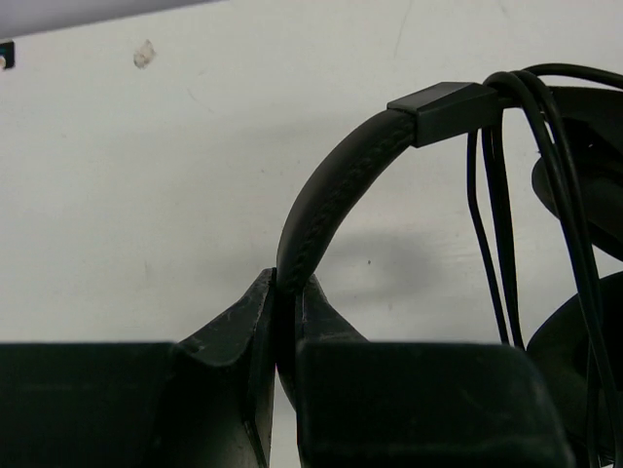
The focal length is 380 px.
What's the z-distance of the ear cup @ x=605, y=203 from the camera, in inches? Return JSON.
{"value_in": 4.9}

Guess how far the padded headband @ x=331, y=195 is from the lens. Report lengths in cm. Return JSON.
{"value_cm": 11.6}

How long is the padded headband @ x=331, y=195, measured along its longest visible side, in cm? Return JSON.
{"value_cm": 6.2}

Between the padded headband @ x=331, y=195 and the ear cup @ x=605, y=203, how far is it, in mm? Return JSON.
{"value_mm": 93}

